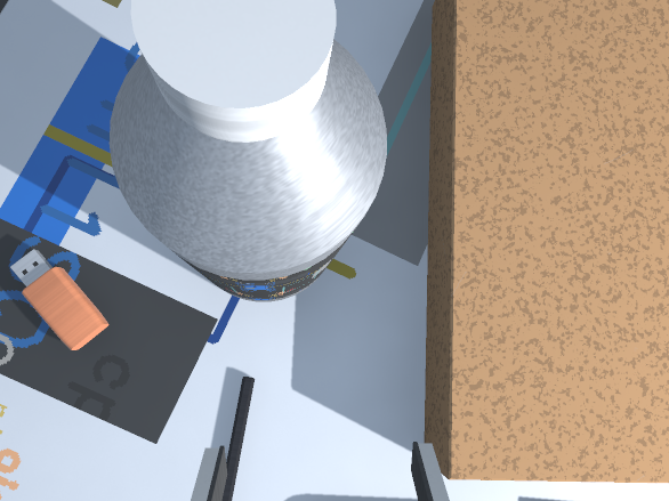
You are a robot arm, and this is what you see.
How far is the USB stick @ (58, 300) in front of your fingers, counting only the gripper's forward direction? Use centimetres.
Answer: About 8.9 centimetres.
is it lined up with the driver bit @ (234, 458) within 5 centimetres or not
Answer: no
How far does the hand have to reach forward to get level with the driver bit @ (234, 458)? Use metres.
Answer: Something like 0.065 metres.
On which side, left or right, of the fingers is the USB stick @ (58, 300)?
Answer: Easy: left.
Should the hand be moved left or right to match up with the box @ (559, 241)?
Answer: I'm going with right.
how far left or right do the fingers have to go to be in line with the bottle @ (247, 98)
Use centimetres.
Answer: Looks like 1.0 centimetres to the left.
